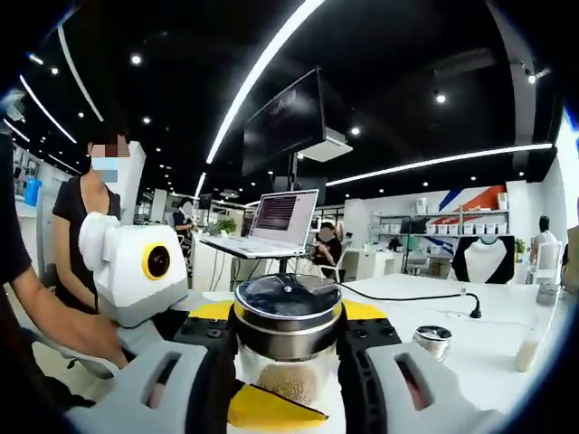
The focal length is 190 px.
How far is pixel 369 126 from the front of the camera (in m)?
2.918

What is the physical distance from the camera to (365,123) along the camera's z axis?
288.6cm

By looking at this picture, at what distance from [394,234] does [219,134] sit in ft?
16.174

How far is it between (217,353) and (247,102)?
3.414 metres

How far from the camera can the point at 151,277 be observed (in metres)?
0.100

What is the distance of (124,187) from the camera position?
10.202 ft

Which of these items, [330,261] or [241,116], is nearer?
[330,261]

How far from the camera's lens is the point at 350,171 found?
4.790 metres

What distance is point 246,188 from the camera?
19.251 ft

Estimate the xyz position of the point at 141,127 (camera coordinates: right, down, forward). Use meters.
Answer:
(-3.435, -2.120, 3.133)

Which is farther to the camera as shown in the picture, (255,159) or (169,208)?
(169,208)

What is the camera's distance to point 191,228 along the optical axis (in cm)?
326.2

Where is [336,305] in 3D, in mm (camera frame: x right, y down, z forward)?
(24, 44, 86)

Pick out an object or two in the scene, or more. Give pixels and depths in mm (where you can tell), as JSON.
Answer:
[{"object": "small jar", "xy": [432, 342]}, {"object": "laptop", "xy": [272, 225], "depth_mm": 819}, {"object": "white table", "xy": [493, 340]}, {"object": "seasoning bottle", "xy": [288, 348], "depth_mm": 76}]

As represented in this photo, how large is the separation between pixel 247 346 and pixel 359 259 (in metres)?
3.562

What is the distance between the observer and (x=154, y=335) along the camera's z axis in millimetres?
86

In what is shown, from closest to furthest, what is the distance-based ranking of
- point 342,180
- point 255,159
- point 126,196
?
point 255,159 < point 126,196 < point 342,180

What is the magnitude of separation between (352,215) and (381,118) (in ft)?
11.187
